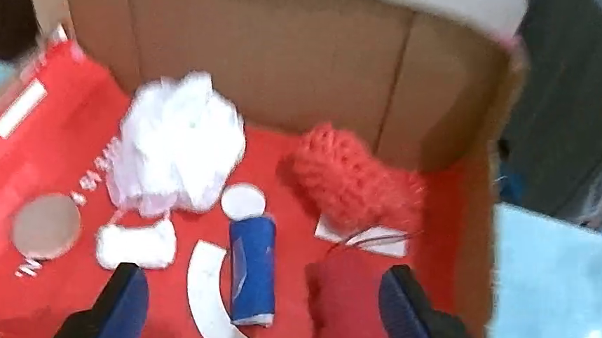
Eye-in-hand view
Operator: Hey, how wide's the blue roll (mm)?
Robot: roughly 27mm
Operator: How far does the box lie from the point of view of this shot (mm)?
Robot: roughly 299mm
